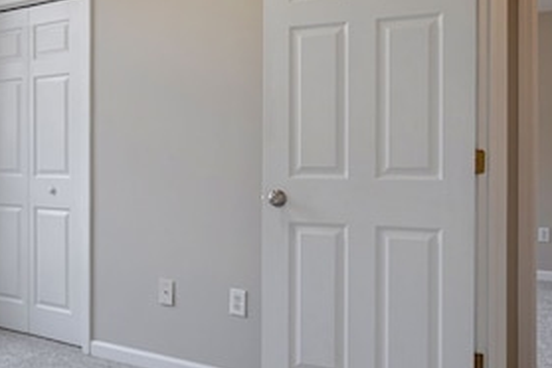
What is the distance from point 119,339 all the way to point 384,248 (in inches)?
60.4

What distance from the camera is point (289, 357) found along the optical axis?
8.34 feet

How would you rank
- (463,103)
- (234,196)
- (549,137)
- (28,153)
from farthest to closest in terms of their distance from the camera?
1. (549,137)
2. (28,153)
3. (234,196)
4. (463,103)

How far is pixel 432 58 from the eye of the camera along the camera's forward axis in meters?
2.36

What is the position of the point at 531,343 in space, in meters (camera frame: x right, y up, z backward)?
(1.12, -0.72, -3.13)

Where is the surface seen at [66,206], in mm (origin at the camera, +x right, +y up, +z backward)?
(-1201, -133, -3357)

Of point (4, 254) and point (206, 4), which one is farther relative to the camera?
point (4, 254)

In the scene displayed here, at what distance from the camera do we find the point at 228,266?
2.91 m

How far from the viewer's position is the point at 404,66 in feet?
7.81

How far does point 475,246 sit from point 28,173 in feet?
7.98

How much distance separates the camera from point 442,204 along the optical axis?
2368 mm

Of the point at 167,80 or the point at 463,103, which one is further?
the point at 167,80

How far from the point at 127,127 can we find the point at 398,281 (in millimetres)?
1530

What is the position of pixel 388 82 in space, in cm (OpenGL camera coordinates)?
(40, 38, -240)

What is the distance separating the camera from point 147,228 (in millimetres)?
3084

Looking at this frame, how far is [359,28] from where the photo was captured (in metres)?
2.41

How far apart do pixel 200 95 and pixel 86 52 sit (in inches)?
30.4

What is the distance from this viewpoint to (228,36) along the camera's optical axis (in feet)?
9.33

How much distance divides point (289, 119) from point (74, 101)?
1429 mm

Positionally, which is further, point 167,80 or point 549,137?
point 549,137

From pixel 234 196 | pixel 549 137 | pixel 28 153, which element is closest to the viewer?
pixel 234 196

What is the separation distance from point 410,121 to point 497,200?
0.42 metres

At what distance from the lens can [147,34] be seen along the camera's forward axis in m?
3.03
